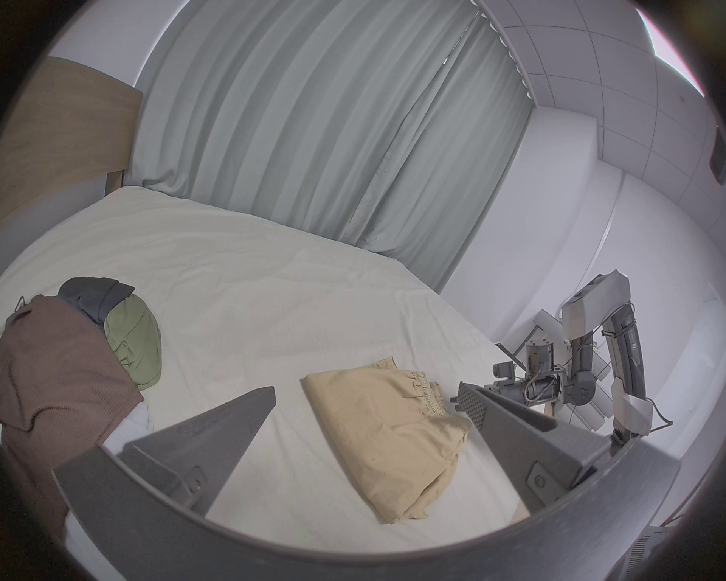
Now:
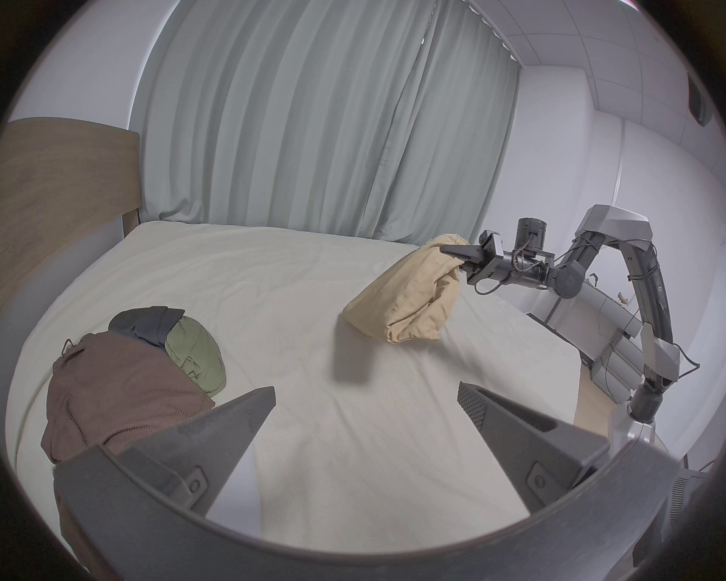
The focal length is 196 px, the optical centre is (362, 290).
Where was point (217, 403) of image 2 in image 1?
[146, 398]
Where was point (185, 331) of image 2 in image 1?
[127, 312]
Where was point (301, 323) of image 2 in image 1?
[255, 323]
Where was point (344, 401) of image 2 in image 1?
[284, 420]
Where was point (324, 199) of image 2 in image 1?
[313, 197]
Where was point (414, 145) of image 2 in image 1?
[414, 160]
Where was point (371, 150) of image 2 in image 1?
[370, 157]
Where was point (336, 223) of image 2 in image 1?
[321, 223]
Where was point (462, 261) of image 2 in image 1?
moved
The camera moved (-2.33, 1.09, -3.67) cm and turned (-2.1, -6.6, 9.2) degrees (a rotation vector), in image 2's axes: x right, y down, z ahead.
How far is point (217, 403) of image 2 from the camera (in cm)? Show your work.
Same point in image 1: (146, 398)
Lens distortion: too large to triangulate
Depth by eye ≈ 21.5 cm
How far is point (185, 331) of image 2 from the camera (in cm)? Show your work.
Same point in image 1: (127, 312)
Lens distortion: too large to triangulate
Depth by eye ≈ 25.0 cm
